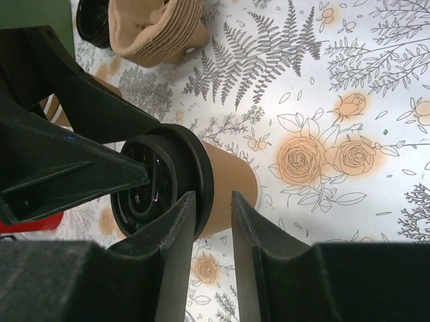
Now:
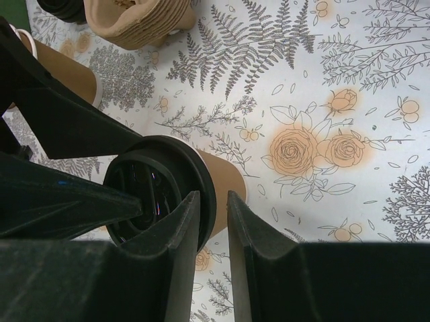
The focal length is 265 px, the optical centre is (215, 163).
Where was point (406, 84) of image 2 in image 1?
[420, 84]
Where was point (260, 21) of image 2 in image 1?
[268, 33]
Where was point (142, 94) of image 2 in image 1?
[161, 109]
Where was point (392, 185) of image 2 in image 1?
[407, 194]
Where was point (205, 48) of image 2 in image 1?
[218, 62]
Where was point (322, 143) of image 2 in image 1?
[330, 151]
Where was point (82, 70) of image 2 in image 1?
[112, 88]
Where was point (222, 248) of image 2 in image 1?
[229, 260]
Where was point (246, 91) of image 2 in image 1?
[255, 101]
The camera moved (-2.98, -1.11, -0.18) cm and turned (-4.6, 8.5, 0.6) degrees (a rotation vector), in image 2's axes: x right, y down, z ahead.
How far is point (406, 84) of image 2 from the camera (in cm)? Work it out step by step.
Same point in image 1: (420, 84)
Lens distortion: small
Corrected for the turn = (420, 84) rotated by (4.6, -8.5, -0.6) degrees = (367, 67)
Parallax in x = 367 - 406 = -39 px
Pixels from centre = 367 - 215 = 152 px
Depth = (focal length × move right - pixels from centre × move ahead) / parallax = (265 × (-2.98) - 152 × (-0.18)) / (-39) = (-789.7 - (-27.36)) / (-39) = -762.34 / (-39) = 19.5 cm
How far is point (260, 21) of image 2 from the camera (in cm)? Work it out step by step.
Same point in image 1: (268, 33)
Lens distortion: small
Corrected for the turn = (268, 33) rotated by (4.6, -8.5, -0.6) degrees = (228, 8)
Parallax in x = 228 - 260 = -32 px
Pixels from centre = 228 - 215 = 13 px
Depth = (focal length × move right - pixels from centre × move ahead) / parallax = (265 × (-2.98) - 13 × (-0.18)) / (-32) = (-789.7 - (-2.34)) / (-32) = -787.36 / (-32) = 24.6 cm
